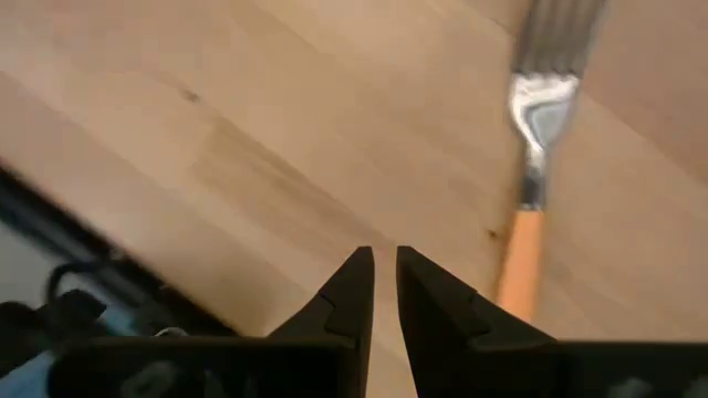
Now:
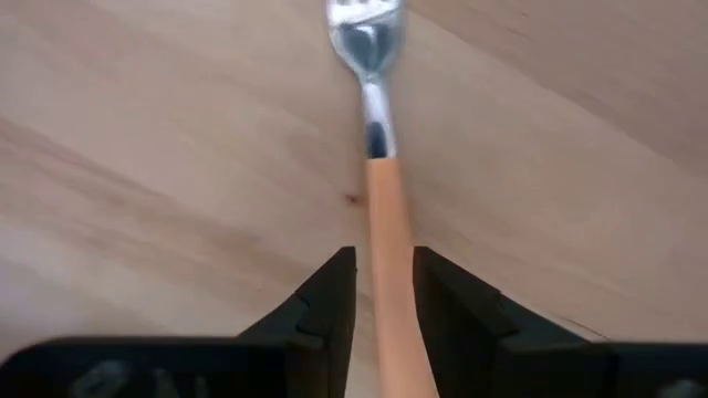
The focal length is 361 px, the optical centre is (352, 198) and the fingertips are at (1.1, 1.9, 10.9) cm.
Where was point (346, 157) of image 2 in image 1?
[498, 202]
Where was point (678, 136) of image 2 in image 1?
out of view
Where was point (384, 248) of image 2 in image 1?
[515, 281]
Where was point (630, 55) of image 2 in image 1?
out of view
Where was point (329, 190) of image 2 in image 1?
[476, 225]
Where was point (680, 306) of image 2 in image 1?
out of view
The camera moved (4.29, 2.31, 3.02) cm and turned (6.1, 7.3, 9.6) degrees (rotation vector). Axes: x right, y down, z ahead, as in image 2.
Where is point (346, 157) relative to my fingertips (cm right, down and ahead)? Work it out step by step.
In image 1: (498, 202)
Lens distortion: small
Without the rotation = (498, 202) rotated by (-6.1, -7.3, -9.6) degrees = (449, 220)
Shift in x = 449 - 346 = 103 px
Pixels from centre = 449 - 352 = 97 px
Depth = (focal length × move right - pixels from centre × move ahead) / shift = (361 × 4.29 - 97 × 3.02) / 103 = (1548.69 - 292.94) / 103 = 1255.75 / 103 = 12.2 cm
Right of the camera = (x - centre x) × depth / focal length = (346 - 352) × 12.2 / 361 = -0.2 cm
Down from the camera = (y - centre y) × depth / focal length = (157 - 198) × 12.2 / 361 = -1.4 cm
Offset = (right, down, depth) - fingertips = (-0.2, -1.4, 12.2) - (1.1, 1.9, 10.9) = (-1.3, -3.3, 1.3) cm
If I closed now, would that point be between the fingertips? no
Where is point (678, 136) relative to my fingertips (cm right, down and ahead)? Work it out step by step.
In image 1: out of view, so can't triangulate
Depth by eye ≈ 11.9 cm
Right of the camera ≈ 10.9 cm
Down from the camera ≈ -2.1 cm
Offset = (right, down, depth) - fingertips = (10.9, -2.1, 11.9) - (1.1, 1.9, 10.9) = (9.8, -4.0, 1.0) cm
If I closed now, would that point be between the fingertips? no
